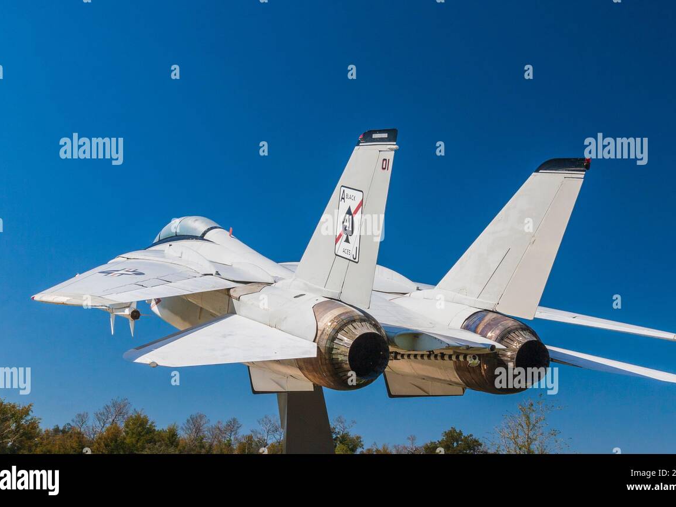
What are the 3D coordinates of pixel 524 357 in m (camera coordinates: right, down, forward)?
(2.41, 1.34, 8.35)

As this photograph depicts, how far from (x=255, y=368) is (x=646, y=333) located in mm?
6354

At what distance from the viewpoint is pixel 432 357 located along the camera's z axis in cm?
952

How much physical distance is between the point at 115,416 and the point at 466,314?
22111mm

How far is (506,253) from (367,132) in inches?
111

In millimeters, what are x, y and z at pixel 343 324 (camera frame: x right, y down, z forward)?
(59, 829, 7583)

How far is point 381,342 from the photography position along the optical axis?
7623mm

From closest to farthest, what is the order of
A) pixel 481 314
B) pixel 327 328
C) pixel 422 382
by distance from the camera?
pixel 327 328, pixel 481 314, pixel 422 382

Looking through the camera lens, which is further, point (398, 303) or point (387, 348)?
point (398, 303)

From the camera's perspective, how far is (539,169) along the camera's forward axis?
9.47 m

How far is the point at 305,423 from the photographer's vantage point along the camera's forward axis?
1103 cm

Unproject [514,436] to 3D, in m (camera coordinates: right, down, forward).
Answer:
(5.64, 5.82, 20.64)

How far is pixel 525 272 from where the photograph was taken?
30.7 feet

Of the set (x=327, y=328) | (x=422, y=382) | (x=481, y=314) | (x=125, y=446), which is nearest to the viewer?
(x=327, y=328)

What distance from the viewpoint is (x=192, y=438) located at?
1047 inches

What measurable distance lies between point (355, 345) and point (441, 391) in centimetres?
353

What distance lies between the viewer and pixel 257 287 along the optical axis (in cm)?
954

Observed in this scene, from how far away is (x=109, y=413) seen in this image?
2804cm

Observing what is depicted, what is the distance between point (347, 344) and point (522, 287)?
3174 mm

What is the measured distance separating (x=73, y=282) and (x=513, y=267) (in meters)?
6.31

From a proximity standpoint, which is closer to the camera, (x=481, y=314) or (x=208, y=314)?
(x=481, y=314)

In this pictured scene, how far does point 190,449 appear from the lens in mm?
24993

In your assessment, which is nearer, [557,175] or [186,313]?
[557,175]
